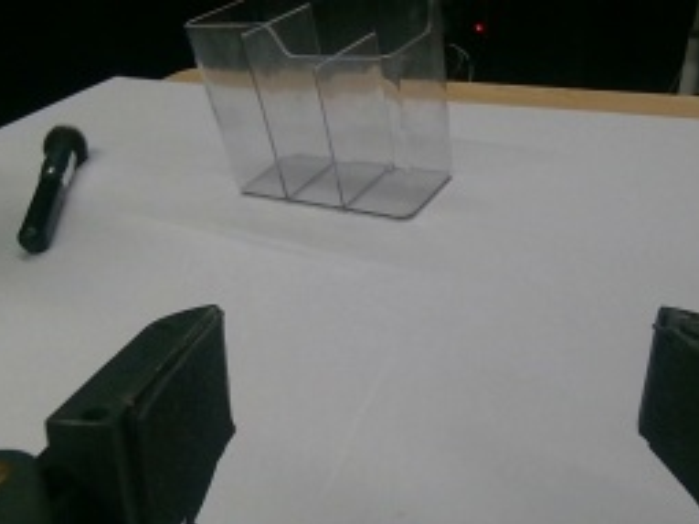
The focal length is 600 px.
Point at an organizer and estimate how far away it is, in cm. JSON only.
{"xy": [322, 69], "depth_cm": 28.6}
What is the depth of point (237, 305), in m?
0.286
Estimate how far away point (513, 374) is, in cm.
22.7
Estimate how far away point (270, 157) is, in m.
0.344
